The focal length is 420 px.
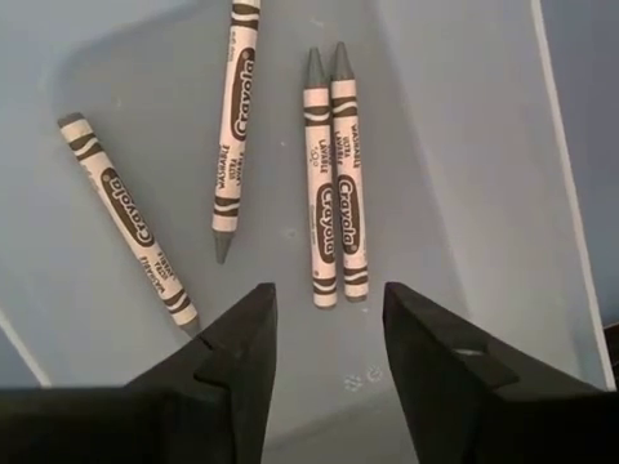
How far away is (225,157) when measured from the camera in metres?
0.14

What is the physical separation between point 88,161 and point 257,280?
0.07 m

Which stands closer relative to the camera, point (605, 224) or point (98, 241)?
point (98, 241)

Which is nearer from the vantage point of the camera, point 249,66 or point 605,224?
point 249,66

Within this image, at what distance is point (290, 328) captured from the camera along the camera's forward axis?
167 mm

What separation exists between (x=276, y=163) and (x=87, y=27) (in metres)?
0.07

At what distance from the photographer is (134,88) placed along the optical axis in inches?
5.35

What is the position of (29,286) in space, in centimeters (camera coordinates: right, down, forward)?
(-10.3, 2.0, 15.0)

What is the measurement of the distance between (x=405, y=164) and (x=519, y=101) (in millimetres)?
49

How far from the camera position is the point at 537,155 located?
0.17 meters

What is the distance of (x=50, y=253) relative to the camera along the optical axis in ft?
0.48

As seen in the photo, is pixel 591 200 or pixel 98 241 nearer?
pixel 98 241

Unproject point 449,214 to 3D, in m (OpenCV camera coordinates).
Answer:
(0.055, -0.007, 0.166)

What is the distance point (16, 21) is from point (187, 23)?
5.3 centimetres

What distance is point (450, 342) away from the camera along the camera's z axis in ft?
0.24

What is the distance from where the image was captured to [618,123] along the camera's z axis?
16.6cm

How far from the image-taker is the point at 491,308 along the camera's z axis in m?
0.18
